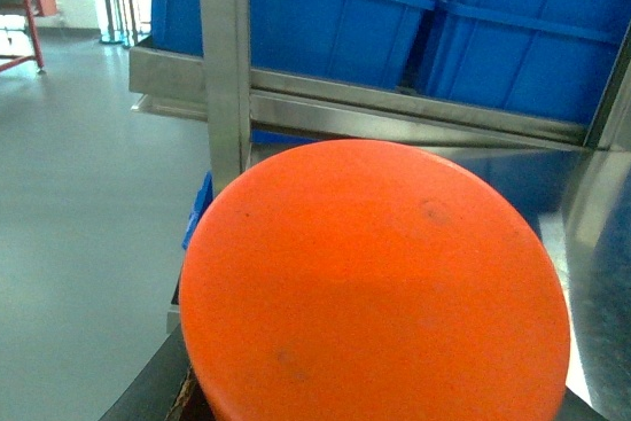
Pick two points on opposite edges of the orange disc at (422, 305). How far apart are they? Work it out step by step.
True span ≈ 5.4 cm
Opposite edges: (180, 305), (565, 305)
Apparent span = 565 − 180 = 385 px
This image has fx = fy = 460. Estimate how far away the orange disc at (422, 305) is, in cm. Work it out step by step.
Distance from the camera = focal length × true span ÷ apparent span = 460 × 5.4 ÷ 385 = 6.5 cm
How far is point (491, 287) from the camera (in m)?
0.06
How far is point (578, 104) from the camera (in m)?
0.79
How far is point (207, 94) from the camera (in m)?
0.69
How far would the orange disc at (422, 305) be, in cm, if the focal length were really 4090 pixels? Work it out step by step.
Distance from the camera = focal length × true span ÷ apparent span = 4090 × 5.4 ÷ 385 = 57.4 cm
